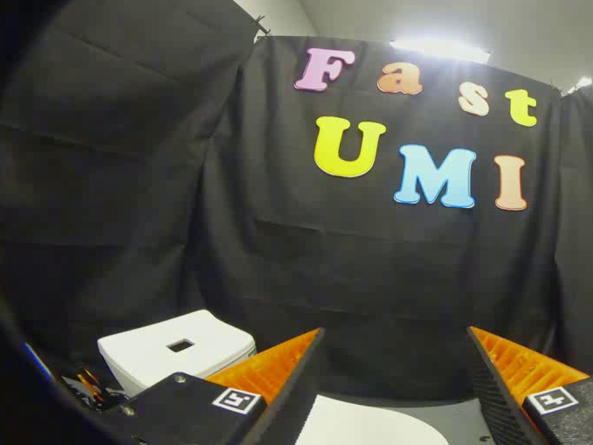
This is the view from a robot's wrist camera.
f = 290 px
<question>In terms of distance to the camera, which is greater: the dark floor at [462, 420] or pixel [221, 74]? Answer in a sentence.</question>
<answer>In terms of distance to the camera, between the dark floor at [462, 420] and pixel [221, 74] the larger belongs to pixel [221, 74].</answer>
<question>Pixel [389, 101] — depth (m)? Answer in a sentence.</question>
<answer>The distance between the lens and pixel [389, 101] is 1.255 m.</answer>
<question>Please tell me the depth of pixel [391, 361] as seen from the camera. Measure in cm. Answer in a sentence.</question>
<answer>From where the picture was taken, pixel [391, 361] is about 106.4 cm away.</answer>
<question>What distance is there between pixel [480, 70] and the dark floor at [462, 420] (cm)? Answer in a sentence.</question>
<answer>From pixel [480, 70] to the dark floor at [462, 420] it is 213.1 cm.</answer>
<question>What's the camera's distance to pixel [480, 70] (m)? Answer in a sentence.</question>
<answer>The z-distance from the camera to pixel [480, 70] is 1.143 m.</answer>
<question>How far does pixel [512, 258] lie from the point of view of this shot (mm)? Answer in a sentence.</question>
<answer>Relative to the camera, pixel [512, 258] sits at a depth of 973 mm.</answer>
